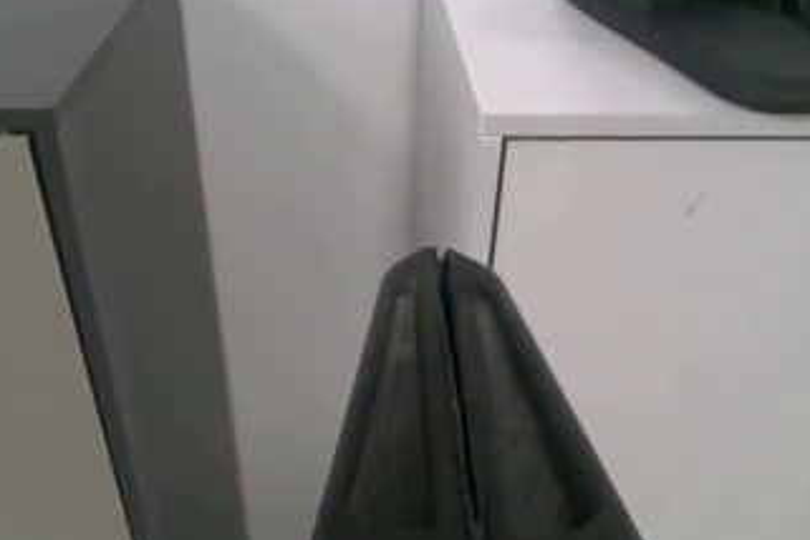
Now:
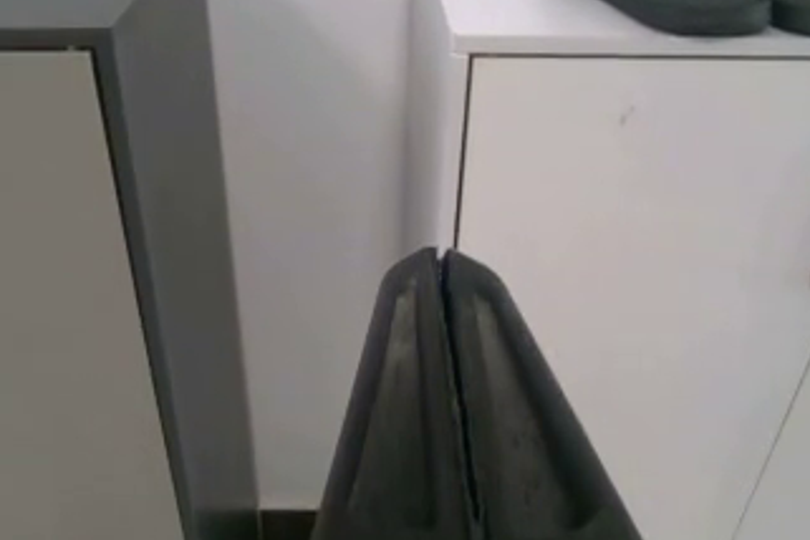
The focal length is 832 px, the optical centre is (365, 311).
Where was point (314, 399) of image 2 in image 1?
[312, 464]
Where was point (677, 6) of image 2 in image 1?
[761, 77]
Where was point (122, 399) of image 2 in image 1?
[84, 521]
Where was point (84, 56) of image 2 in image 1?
[20, 141]
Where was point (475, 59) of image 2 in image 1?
[509, 142]
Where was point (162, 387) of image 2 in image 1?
[131, 507]
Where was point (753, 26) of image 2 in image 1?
out of view
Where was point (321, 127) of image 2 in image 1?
[318, 178]
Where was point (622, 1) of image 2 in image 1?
[687, 64]
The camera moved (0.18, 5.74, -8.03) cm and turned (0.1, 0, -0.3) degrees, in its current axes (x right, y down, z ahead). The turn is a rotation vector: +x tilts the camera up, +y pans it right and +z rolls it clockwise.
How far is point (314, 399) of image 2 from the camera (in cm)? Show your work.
Same point in image 1: (312, 464)
Lens distortion: small
Corrected for the turn = (312, 464) rotated by (-0.1, 0, 0.3) degrees = (311, 465)
Disparity in y = 465 − 399 = 66 px
Pixels from centre = 465 − 311 = 154 px
Depth = (focal length × move down − pixels from centre × move ahead) / disparity = (832 × 5.74 − 154 × (-8.03)) / 66 = (4775.68 − (-1236.62)) / 66 = 6012.3 / 66 = 91.1 cm
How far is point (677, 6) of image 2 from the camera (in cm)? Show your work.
Same point in image 1: (761, 77)
Lens distortion: small
Corrected for the turn = (761, 77) rotated by (-0.1, 0, 0.3) degrees = (762, 81)
Disparity in x = 762 − 677 = 85 px
Pixels from centre = 762 − 365 = 397 px
Depth = (focal length × move right − pixels from centre × move ahead) / disparity = (832 × 0.18 − 397 × (-8.03)) / 85 = (149.76 − (-3187.91)) / 85 = 3337.67 / 85 = 39.3 cm
